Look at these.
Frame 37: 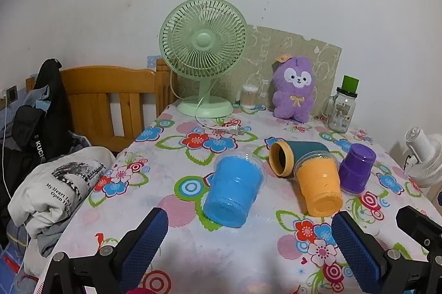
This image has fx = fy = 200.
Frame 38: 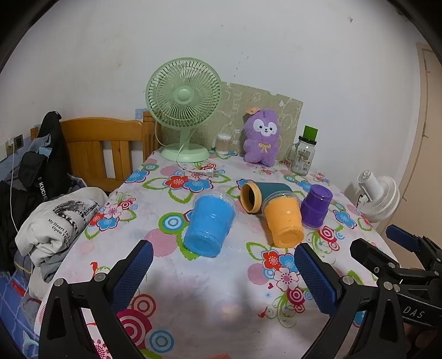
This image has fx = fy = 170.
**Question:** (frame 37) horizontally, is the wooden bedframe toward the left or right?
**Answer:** Left

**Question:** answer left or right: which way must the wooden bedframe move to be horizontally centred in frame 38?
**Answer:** Right

